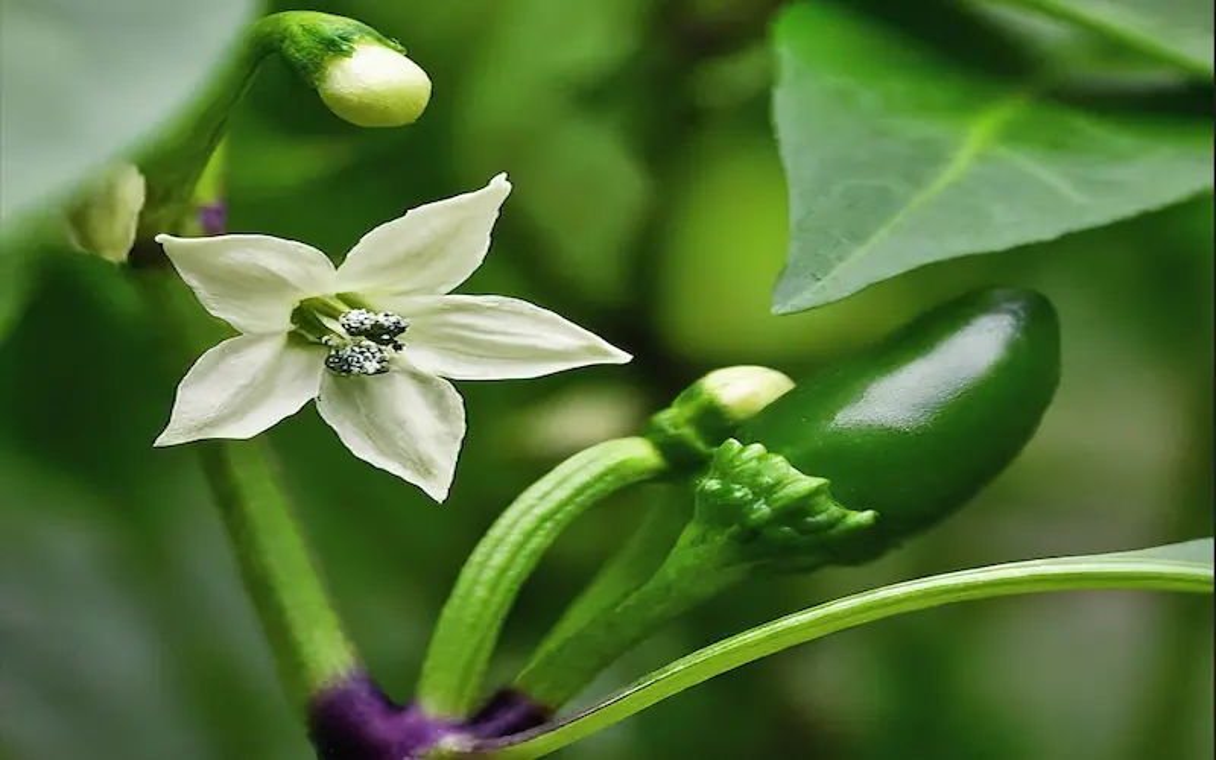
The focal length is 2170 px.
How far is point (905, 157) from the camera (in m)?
0.141
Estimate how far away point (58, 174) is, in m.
0.100
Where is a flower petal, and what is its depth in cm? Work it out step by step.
Pixel: (496, 338)
Edges: (377, 307), (630, 356)
Size in the image = sqrt((630 - 377)**2 + (356 - 307)**2) = 258 px
Actual size ~ 1.4 cm
Depth = focal length * actual size / size in the image = 2170 * 1.4 / 258 = 11.8 cm
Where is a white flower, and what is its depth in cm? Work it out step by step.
Pixel: (365, 335)
Edges: (196, 362), (625, 353)
Size in the image = sqrt((625 - 196)**2 + (362 - 353)**2) = 429 px
Actual size ~ 2.3 cm
Depth = focal length * actual size / size in the image = 2170 * 2.3 / 429 = 11.6 cm
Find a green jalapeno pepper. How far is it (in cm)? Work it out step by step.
Pixel: (921, 409)
Edges: (809, 473), (1058, 333)
Size in the image = sqrt((1058 - 809)**2 + (473 - 333)**2) = 286 px
Actual size ~ 1.6 cm
Depth = focal length * actual size / size in the image = 2170 * 1.6 / 286 = 12.1 cm
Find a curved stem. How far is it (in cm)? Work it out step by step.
Pixel: (517, 563)
Edges: (420, 703), (623, 438)
Size in the image = sqrt((623 - 420)**2 + (703 - 438)**2) = 334 px
Actual size ~ 1.9 cm
Depth = focal length * actual size / size in the image = 2170 * 1.9 / 334 = 12.3 cm
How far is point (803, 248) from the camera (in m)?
0.124
